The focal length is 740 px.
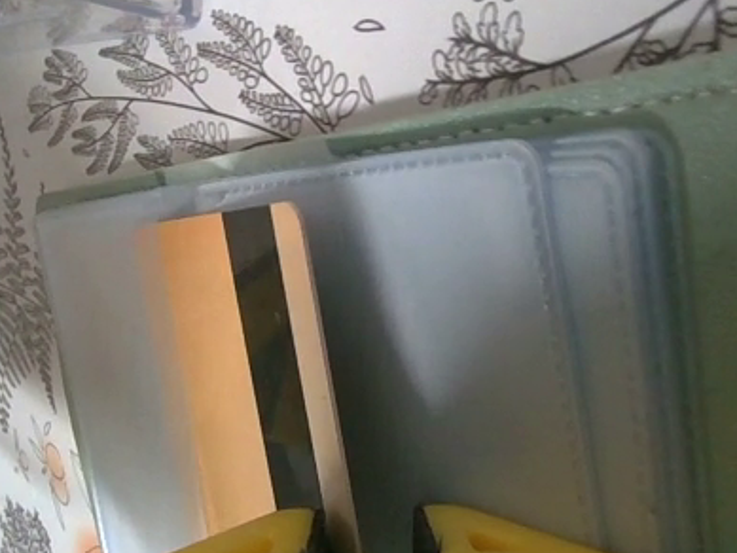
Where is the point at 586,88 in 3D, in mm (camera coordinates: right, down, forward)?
(22, -19, 73)

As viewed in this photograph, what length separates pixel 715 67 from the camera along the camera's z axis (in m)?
0.07

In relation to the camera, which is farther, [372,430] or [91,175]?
[91,175]

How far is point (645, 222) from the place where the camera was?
0.07 metres

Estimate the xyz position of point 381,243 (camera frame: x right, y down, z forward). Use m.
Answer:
(0.002, -0.004, 0.088)

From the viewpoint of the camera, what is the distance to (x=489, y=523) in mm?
84

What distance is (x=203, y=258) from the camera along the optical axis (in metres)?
0.11

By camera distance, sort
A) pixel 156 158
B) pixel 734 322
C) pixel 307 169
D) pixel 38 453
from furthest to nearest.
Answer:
pixel 38 453 → pixel 156 158 → pixel 307 169 → pixel 734 322

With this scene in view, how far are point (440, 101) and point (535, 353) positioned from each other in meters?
0.03

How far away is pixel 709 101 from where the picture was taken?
0.06 metres

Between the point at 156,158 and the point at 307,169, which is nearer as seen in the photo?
the point at 307,169

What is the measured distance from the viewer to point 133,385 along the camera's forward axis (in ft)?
0.45

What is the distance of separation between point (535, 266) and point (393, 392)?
0.090 feet

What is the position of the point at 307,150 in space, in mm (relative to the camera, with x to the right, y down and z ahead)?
(-8, -17, 102)

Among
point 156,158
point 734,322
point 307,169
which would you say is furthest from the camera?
point 156,158

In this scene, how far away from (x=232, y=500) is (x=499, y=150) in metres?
0.07

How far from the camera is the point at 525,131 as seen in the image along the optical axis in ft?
0.24

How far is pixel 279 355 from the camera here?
0.330ft

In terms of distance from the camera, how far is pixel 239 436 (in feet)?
0.37

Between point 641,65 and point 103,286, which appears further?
point 103,286

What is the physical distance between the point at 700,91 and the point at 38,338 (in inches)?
6.92
